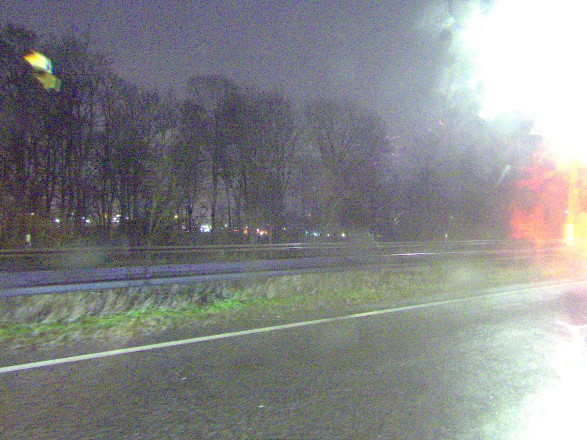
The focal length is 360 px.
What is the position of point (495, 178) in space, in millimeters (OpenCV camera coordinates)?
(33725, -6630, 61512)

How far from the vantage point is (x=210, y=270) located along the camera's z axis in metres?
6.12

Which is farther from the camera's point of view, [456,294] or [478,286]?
[478,286]

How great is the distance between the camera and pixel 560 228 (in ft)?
27.0

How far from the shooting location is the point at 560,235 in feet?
27.0

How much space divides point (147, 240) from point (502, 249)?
1569 centimetres

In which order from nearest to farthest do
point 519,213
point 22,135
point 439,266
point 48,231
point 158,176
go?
point 439,266 → point 48,231 → point 158,176 → point 22,135 → point 519,213

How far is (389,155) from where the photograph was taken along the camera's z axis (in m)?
41.3

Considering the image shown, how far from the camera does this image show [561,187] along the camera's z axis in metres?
8.27

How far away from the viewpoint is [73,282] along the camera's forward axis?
502cm

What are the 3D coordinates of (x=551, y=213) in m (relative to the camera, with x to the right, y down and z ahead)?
(5.70, -0.13, 8.15)

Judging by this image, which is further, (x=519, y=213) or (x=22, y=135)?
(x=519, y=213)

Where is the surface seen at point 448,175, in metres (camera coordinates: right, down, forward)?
(23.62, -6.49, 56.01)

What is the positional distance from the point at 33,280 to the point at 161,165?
59.7 ft

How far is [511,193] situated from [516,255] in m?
27.8

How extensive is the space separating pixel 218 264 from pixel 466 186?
53.9m

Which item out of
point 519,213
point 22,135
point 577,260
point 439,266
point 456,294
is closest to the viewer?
point 456,294

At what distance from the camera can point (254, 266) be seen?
662 centimetres

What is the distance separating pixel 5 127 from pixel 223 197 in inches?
642

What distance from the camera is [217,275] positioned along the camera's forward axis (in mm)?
6164

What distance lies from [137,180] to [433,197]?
52.9 meters

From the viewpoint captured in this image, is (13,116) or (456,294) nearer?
(456,294)

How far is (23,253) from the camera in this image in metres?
12.8
